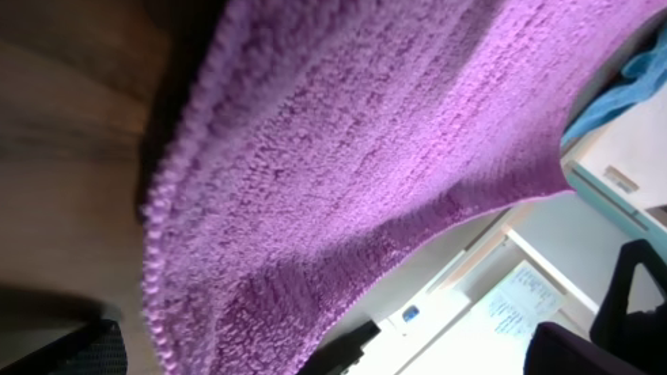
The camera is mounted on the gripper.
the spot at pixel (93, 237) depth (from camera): 7.1 centimeters.
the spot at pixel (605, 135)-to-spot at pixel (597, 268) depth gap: 134.8 centimeters.
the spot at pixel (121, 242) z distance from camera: 7.8 centimeters.
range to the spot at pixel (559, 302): 303.0 centimeters.
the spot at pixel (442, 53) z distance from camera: 10.4 centimeters.
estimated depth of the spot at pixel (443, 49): 10.3 centimeters.
